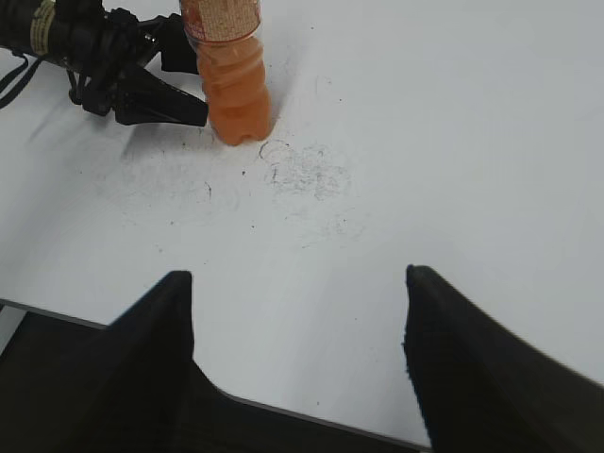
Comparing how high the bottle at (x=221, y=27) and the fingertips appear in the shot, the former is higher.
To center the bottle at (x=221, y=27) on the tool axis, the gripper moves 49 mm left and 54 mm up.
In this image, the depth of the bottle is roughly 322 mm.
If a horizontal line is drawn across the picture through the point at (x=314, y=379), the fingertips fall above it.
